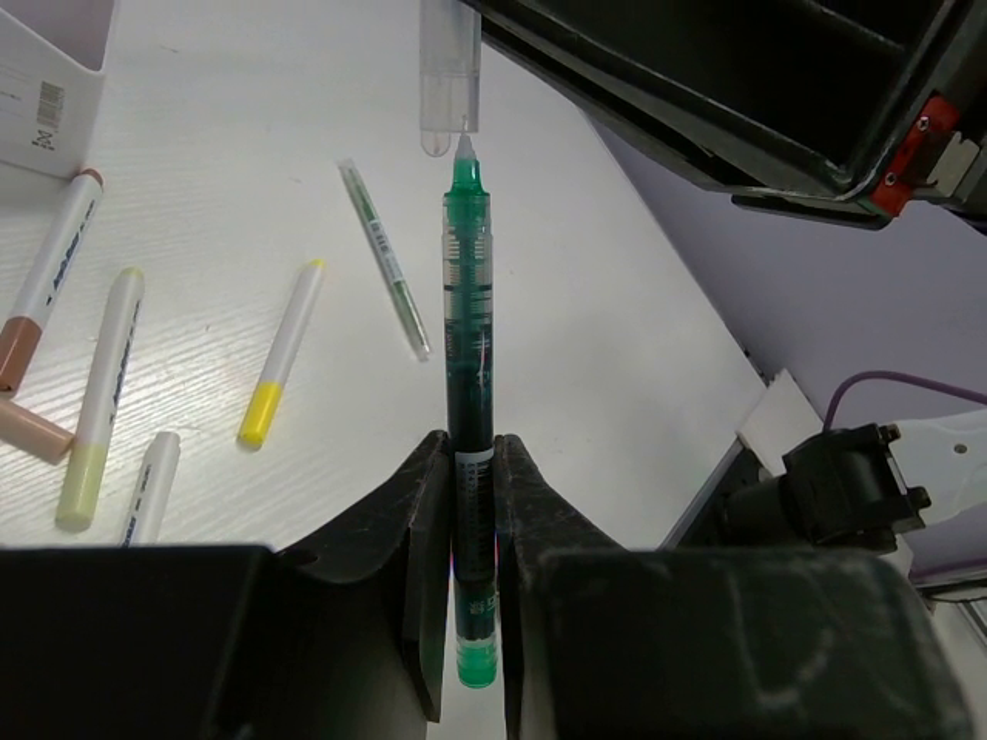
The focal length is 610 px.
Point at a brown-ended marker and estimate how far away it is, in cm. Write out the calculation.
Pixel: (25, 430)
Endpoints: (22, 450), (38, 416)
Apparent size = √((38 - 22)² + (450 - 416)²) = 38 px
Physical size ≈ 1.4 cm
Distance = focal length · physical size / apparent size = 610 · 1.4 / 38 = 22.5 cm
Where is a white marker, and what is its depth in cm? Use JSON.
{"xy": [80, 492], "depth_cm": 23.7}
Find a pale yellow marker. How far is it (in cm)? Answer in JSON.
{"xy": [262, 409], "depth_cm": 29.9}
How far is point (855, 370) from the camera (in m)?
0.687
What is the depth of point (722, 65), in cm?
10.2
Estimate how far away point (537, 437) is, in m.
0.424
